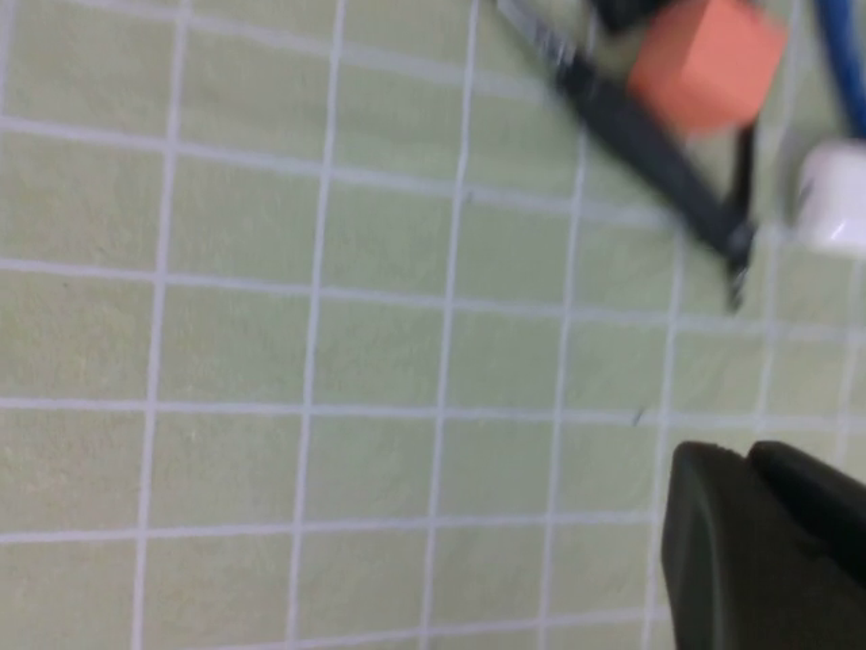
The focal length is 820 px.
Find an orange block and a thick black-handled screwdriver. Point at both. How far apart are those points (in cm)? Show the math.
Orange block: at (711, 53), depth ≈ 27.8 cm
Thick black-handled screwdriver: at (617, 121), depth ≈ 28.8 cm
Gap across the image ≈ 3.5 cm
Depth gap = 28.8 − 27.8 = 1.0 cm
Total distance = √(gap across the image² + depth gap²) = √(3.5² + 1.0²) = 3.6 cm
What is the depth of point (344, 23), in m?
0.28
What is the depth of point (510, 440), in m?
0.31
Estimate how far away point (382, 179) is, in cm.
28.4
